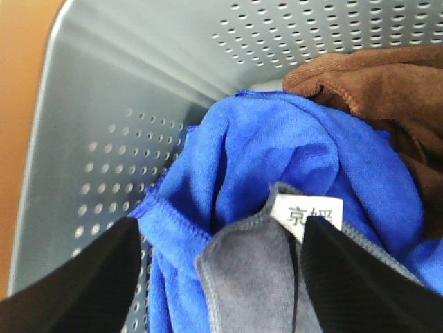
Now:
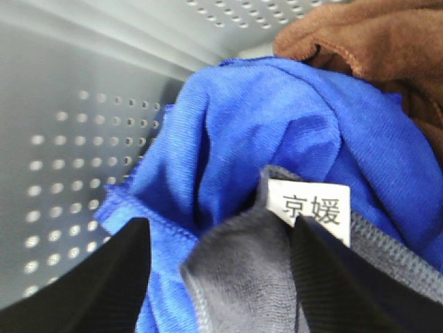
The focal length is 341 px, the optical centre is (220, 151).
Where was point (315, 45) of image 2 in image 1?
[320, 85]
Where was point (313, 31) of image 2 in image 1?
[319, 74]
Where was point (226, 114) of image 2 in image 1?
[243, 137]
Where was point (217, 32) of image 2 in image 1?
[236, 67]
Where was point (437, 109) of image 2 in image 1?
[419, 146]
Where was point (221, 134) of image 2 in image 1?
[240, 154]
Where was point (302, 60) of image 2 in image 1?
[308, 97]
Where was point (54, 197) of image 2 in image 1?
[98, 196]
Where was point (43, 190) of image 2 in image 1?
[91, 189]
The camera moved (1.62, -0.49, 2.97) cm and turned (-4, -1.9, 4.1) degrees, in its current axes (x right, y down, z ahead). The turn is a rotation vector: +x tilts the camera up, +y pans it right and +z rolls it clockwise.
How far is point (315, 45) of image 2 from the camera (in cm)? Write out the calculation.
In image 1: (320, 85)
Lens distortion: small
Without the rotation = (320, 85) rotated by (4, 1.9, -4.1) degrees = (328, 51)
Parallax in x = 328 - 315 = 13 px
Pixels from centre = 328 - 220 = 108 px
Depth = (focal length * move right - pixels from centre * move ahead) / parallax = (341 * 1.62 - 108 * 2.97) / 13 = (552.42 - 320.76) / 13 = 231.66 / 13 = 17.8 cm
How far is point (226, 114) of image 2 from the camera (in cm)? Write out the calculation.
In image 1: (243, 137)
Lens distortion: small
Without the rotation = (243, 137) rotated by (4, 1.9, -4.1) degrees = (253, 111)
Parallax in x = 253 - 226 = 27 px
Pixels from centre = 253 - 220 = 33 px
Depth = (focal length * move right - pixels from centre * move ahead) / parallax = (341 * 1.62 - 33 * 2.97) / 27 = (552.42 - 98.01) / 27 = 454.41 / 27 = 16.8 cm
